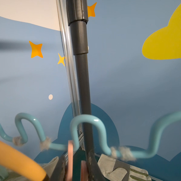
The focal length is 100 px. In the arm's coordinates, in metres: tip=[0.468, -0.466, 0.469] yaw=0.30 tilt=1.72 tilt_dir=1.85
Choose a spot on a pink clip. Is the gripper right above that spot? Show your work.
Pink clip: at (70, 150)
Going straight down, the gripper lands at: (75, 155)
Error right in the picture ≈ -0.003 m
Error up in the picture ≈ -0.004 m
Picture right, in the arm's axes = (cos(yaw), sin(yaw)) = (cos(0.30), sin(0.30)) = (0.955, 0.296)
Picture up, in the arm's axes = (-sin(yaw), cos(yaw)) = (-0.296, 0.955)
Move = error right × picture right + error up × picture up = -0.003 × (0.955, 0.296) + (-0.004) × (-0.296, 0.955) = (-0.002, -0.005) m
Target = tip + move = (0.468, -0.466) + (-0.002, -0.005) = (0.466, -0.471) m
Distance to move = √((-0.002)² + (-0.005)²) = 0.005 m
Lined up (within 0.02 m)? 0.005 < 0.02, so yes
